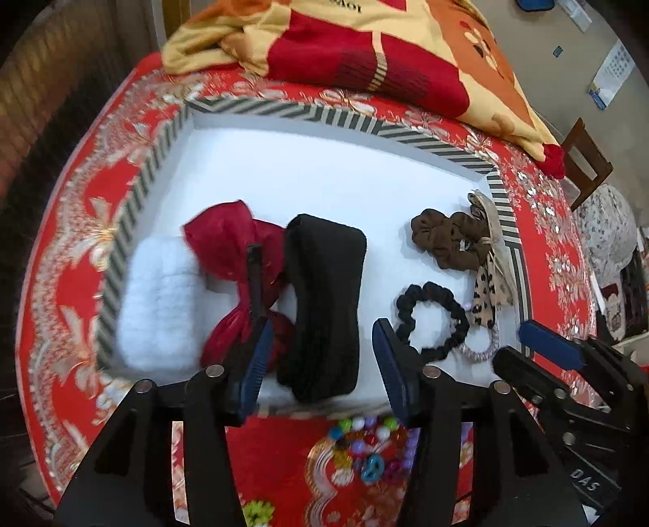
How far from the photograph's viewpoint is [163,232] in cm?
16.1

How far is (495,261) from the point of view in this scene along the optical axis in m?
0.179

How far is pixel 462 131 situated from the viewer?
11.36 inches

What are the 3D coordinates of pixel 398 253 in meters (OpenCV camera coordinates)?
(0.062, -0.010, 0.193)

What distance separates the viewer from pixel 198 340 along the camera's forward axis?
0.408 feet

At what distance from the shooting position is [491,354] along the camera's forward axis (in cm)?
17.3

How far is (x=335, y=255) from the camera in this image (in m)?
0.140

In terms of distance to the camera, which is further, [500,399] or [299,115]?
[299,115]

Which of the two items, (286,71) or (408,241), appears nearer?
(408,241)

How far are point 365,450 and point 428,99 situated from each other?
38.6 cm

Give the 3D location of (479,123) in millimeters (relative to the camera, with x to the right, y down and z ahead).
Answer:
(241, -218, 279)

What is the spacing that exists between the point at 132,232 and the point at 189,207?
0.051 meters

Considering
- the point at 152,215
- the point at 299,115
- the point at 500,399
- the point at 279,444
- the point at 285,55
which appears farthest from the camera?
the point at 285,55

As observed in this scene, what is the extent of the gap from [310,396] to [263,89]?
303 millimetres

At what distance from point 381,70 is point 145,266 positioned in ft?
1.016

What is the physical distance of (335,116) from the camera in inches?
7.68

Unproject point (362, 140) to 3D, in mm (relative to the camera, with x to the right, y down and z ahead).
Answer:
(40, -120, 218)

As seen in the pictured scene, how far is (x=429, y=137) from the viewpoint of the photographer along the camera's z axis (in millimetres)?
205

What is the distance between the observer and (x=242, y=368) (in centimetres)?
8.1

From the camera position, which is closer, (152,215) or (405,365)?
(405,365)

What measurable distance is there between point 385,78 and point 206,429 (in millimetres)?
342

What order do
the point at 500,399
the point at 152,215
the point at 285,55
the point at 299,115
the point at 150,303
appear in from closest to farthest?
the point at 500,399 < the point at 150,303 < the point at 152,215 < the point at 299,115 < the point at 285,55

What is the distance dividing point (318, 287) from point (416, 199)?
14.4cm
